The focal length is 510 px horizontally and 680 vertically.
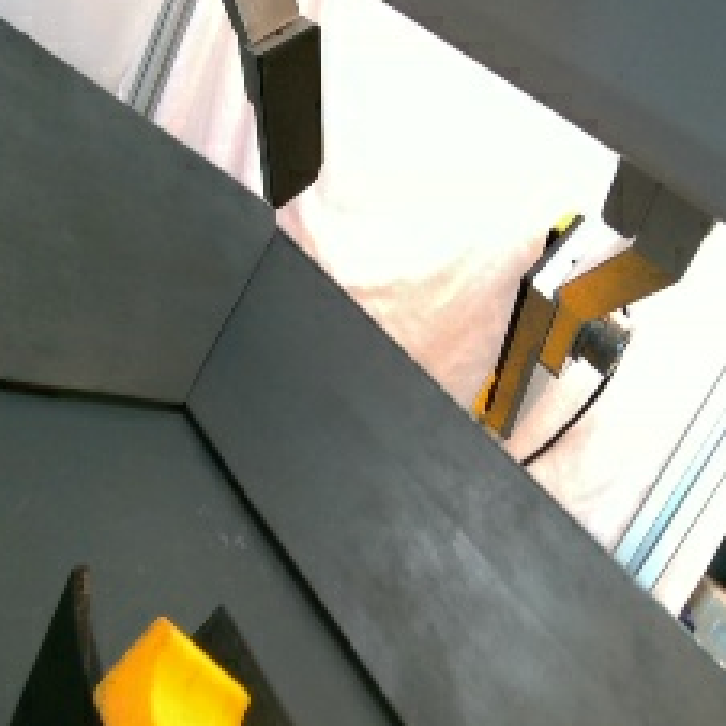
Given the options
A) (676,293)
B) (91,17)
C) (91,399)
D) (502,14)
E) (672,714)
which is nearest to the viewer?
(502,14)

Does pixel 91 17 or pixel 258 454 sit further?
pixel 91 17

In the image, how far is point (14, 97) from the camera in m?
0.375

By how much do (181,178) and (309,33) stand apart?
0.409 metres

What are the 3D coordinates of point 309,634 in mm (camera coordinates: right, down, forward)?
(-40, 152, 371)

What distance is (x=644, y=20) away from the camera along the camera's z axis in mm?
64

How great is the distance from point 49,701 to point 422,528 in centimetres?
29.5

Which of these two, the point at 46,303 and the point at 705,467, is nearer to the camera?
the point at 46,303

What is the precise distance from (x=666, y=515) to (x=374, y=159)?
46.5 centimetres

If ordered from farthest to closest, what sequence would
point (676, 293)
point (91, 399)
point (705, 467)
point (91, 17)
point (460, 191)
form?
point (91, 17), point (460, 191), point (676, 293), point (705, 467), point (91, 399)

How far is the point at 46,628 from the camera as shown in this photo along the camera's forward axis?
0.811 ft

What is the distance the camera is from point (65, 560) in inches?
11.16

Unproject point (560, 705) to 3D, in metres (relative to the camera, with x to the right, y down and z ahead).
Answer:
(0.142, 0.185, 0.356)

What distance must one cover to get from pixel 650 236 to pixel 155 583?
313mm

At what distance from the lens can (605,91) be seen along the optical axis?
0.228 feet

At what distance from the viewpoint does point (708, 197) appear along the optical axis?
0.219 feet

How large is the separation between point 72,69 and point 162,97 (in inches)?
21.75

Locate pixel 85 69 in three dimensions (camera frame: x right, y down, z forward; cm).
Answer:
(-48.9, -38.8, 88.1)

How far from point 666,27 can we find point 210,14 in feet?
3.219

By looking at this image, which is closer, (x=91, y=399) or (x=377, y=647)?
(x=377, y=647)

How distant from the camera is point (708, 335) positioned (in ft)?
1.591

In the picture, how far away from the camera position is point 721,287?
1.596ft

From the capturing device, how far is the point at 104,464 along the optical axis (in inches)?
14.34
